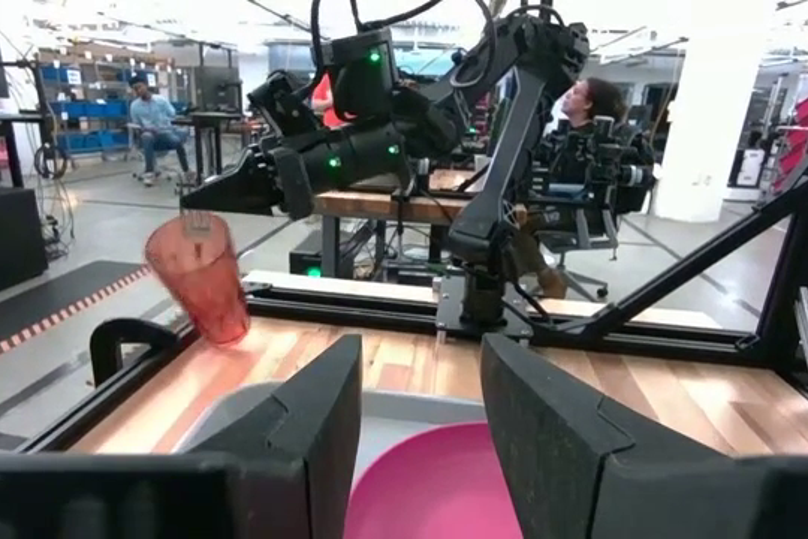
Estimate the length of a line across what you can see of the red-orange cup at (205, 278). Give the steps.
True span ≈ 7.4 cm
Edge pixels: (177, 300), (236, 256)
Span in pixels = sqrt((236 - 177)^2 + (300 - 256)^2) = 74 px
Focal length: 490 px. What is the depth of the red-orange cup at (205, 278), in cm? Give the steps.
Depth = focal length * true span / span in pixels = 490 * 7.4 / 74 = 49.0 cm
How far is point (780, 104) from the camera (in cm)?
477.8
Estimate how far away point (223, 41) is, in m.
5.062
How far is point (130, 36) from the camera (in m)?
5.110
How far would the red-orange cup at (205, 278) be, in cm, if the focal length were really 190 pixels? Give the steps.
Depth = focal length * true span / span in pixels = 190 * 7.4 / 74 = 19.0 cm
